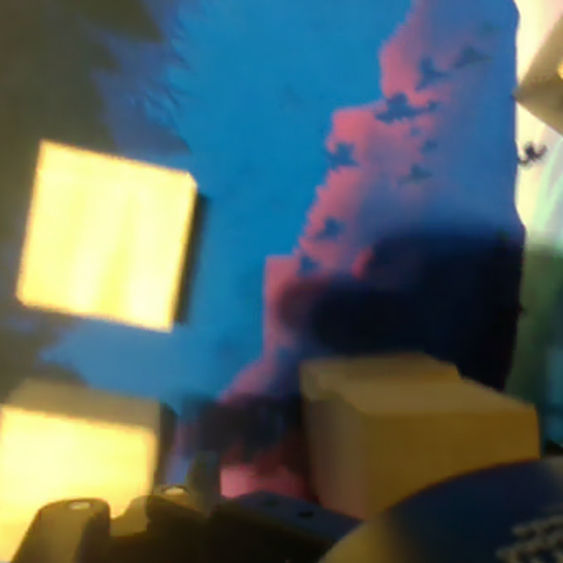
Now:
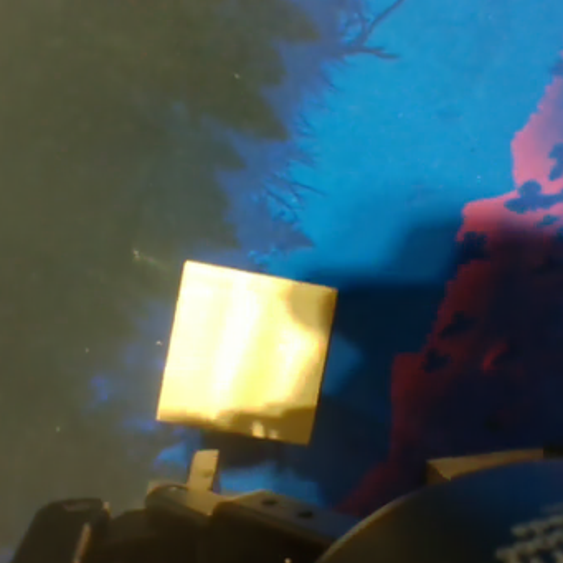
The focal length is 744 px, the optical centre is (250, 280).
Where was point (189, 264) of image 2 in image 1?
[49, 148]
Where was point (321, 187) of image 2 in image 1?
[195, 91]
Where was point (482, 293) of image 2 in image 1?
[352, 199]
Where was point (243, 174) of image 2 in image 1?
[117, 76]
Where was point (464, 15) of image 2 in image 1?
out of view
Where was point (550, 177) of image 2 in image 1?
[417, 89]
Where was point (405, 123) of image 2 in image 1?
[278, 31]
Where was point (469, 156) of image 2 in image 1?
[340, 65]
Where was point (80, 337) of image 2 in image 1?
out of view
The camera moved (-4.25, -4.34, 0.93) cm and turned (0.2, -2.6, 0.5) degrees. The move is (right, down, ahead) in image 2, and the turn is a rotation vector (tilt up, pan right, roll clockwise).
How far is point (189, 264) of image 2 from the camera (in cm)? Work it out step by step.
In image 1: (49, 148)
Lens distortion: small
Without the rotation = (49, 148) rotated by (-0.2, 2.6, -0.5) degrees = (84, 154)
Disparity in y = 154 - 264 = -110 px
Pixels from centre = 154 - 280 = -126 px
Depth = (focal length * move down - pixels from centre * move ahead) / disparity = (744 * (-4.34) - (-126) * 0.93) / (-110) = (-3228.96 - (-117.18)) / (-110) = -3111.78 / (-110) = 28.3 cm
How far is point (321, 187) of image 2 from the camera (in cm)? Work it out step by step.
In image 1: (195, 91)
Lens distortion: small
Without the rotation = (195, 91) rotated by (-0.2, 2.6, -0.5) degrees = (227, 95)
Disparity in x = 227 - 321 = -94 px
Pixels from centre = 227 - 250 = -23 px
Depth = (focal length * move right - pixels from centre * move ahead) / disparity = (744 * (-4.25) - (-23) * 0.93) / (-94) = (-3162 - (-21.39)) / (-94) = -3140.61 / (-94) = 33.4 cm
